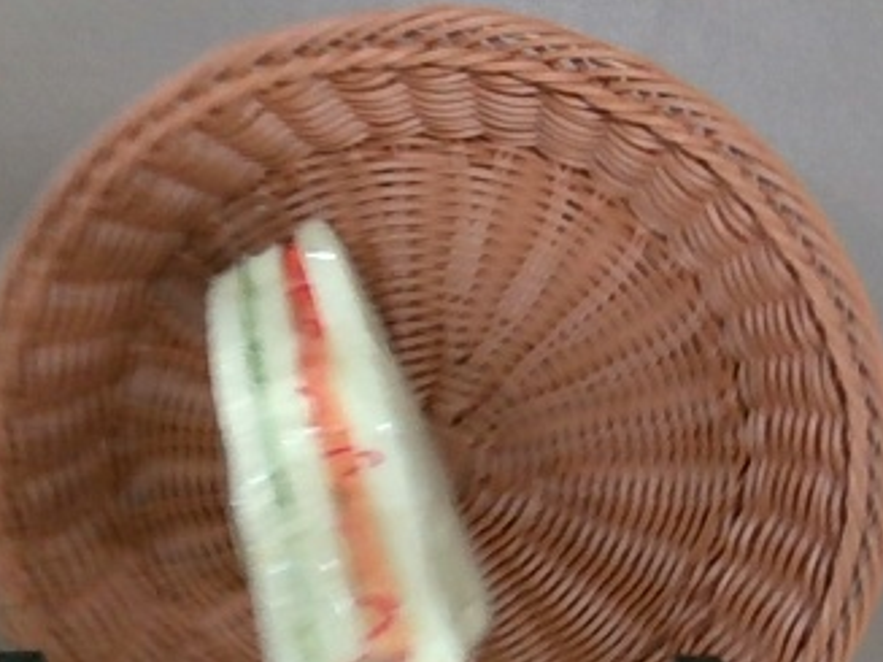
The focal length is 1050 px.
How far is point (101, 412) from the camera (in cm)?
35.9
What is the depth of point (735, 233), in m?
0.32
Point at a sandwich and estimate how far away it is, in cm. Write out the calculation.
Location: (336, 479)
Endpoints: (233, 526), (438, 457)
Apparent span = sqrt((438 - 233)^2 + (526 - 457)^2) = 216 px
True span: about 6.0 cm
Distance from the camera = focal length * true span / apparent span = 1050 * 6.0 / 216 = 29.2 cm
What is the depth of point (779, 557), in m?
0.35
